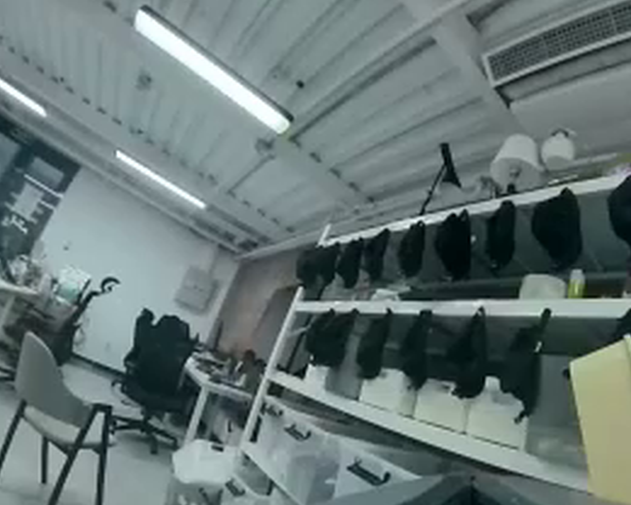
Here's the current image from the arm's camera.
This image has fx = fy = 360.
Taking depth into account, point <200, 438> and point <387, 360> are 373 centimeters apart.
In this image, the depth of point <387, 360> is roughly 131 centimeters.
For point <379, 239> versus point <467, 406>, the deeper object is point <379, 239>.
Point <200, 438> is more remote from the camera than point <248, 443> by 216 centimeters.
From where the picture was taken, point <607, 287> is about 104 centimeters away.
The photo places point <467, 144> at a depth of 251 centimeters.
